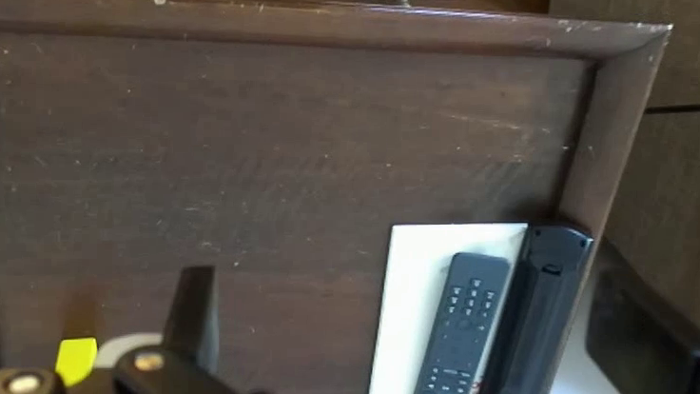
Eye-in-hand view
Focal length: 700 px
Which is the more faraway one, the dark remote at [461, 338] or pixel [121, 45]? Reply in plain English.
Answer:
Of the dark remote at [461, 338] and pixel [121, 45], the one with the larger depth is the dark remote at [461, 338].
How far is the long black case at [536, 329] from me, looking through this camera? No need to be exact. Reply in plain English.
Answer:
The distance between the lens and the long black case at [536, 329] is 22in.
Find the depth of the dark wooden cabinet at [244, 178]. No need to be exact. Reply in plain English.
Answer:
The z-distance from the camera to the dark wooden cabinet at [244, 178] is 19in.
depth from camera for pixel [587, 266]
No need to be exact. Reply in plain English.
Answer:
Pixel [587, 266] appears at a camera distance of 22in.
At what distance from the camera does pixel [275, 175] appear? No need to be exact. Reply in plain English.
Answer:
The depth of pixel [275, 175] is 20in.
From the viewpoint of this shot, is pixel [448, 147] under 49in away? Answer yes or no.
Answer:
yes
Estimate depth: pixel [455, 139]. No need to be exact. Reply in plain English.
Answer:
Pixel [455, 139] has a depth from the camera of 20in.
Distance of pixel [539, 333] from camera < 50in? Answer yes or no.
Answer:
yes
